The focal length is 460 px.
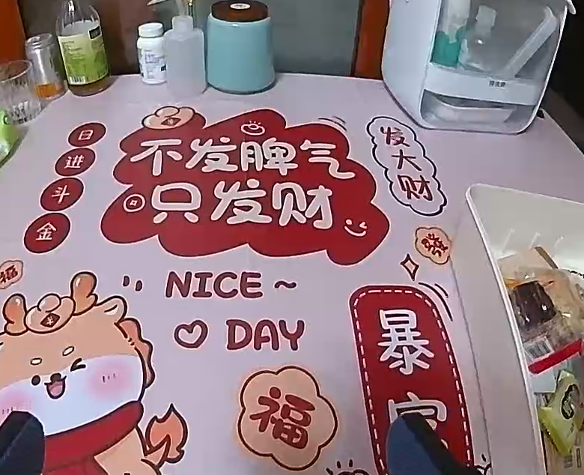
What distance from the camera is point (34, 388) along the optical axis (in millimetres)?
340

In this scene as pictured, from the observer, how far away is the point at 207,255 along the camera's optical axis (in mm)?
469

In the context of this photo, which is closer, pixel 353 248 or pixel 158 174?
pixel 353 248

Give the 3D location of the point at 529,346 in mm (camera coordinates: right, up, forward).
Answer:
(214, -87, 362)

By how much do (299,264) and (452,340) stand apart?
0.571 ft

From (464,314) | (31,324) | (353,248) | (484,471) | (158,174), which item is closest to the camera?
(484,471)

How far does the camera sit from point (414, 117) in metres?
0.688

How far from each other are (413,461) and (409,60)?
65.3 cm

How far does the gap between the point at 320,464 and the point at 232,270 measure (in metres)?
0.210

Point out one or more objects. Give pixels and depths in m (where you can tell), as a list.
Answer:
- glass [8,88]
- teal canister [239,43]: 0.659 m

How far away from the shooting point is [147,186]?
539 millimetres

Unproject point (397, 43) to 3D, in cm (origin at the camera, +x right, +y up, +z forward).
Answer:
(17.4, 30.4, 66.9)

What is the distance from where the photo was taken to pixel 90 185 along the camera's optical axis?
1.755 feet

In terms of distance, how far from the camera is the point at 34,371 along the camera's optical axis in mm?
351

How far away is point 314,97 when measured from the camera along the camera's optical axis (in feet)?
2.402

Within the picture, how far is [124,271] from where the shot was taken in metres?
0.443

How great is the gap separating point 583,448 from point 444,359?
0.164 m

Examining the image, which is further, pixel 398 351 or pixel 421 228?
pixel 421 228
